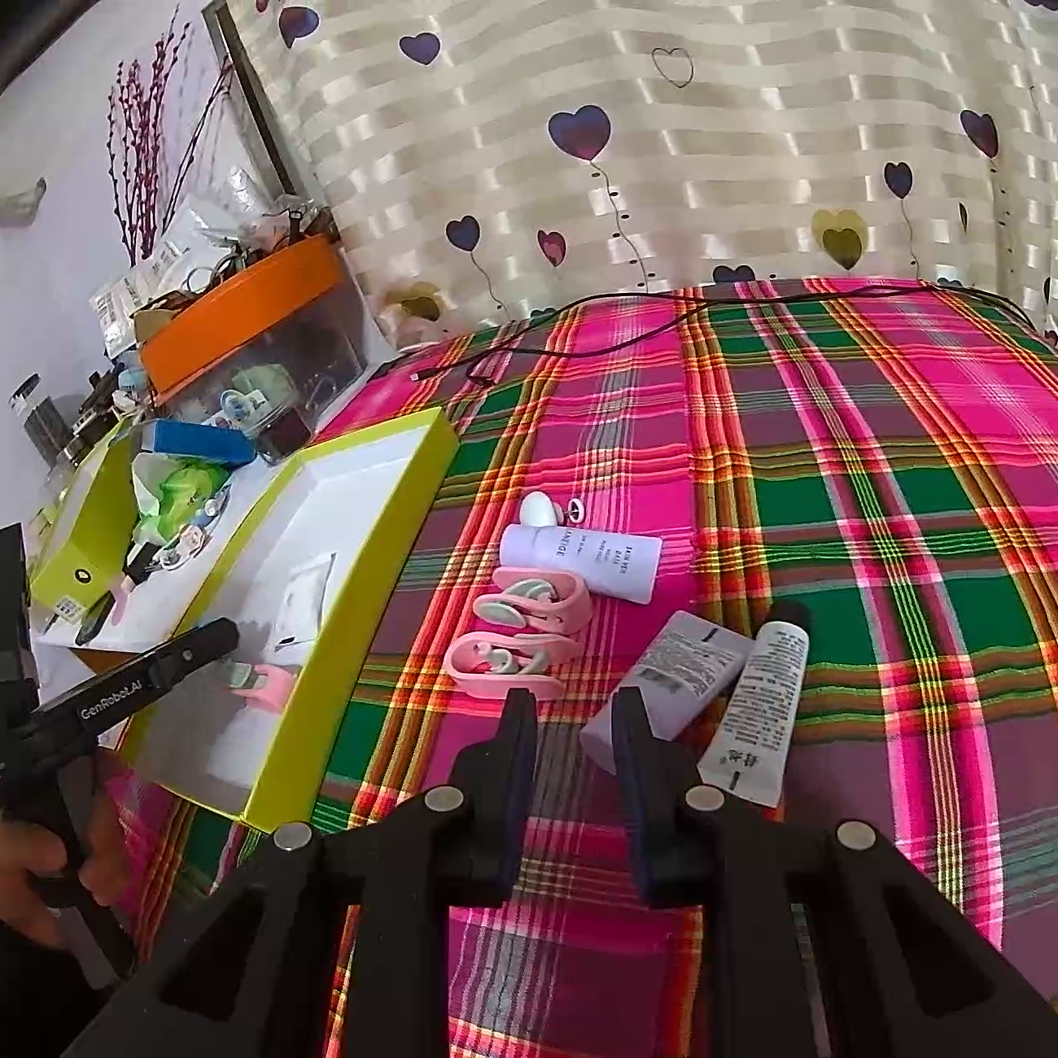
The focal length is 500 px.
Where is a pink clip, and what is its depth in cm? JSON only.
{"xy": [546, 601], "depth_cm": 19.8}
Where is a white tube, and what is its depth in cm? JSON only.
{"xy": [745, 758], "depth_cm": 14.1}
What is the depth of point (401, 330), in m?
0.545
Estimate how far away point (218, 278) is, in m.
0.368
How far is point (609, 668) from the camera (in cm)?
18.7
